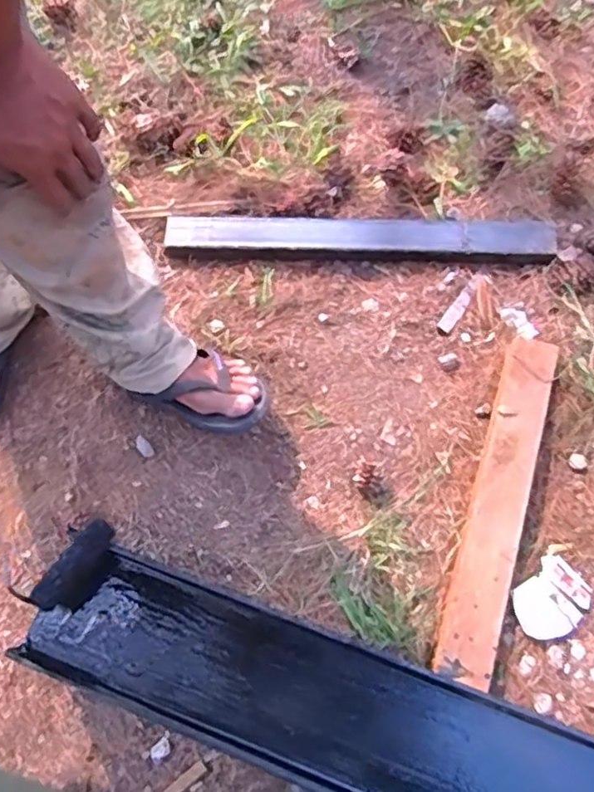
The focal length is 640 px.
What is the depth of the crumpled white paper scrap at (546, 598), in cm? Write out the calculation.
Edges: (577, 572), (524, 633)
True size ~ 10.1 cm
Size in pixels = sqrt((577 - 524)**2 + (633 - 572)**2) = 81 px
Depth = focal length * true size / size in pixels = 640 * 10.1 / 81 = 79.8 cm
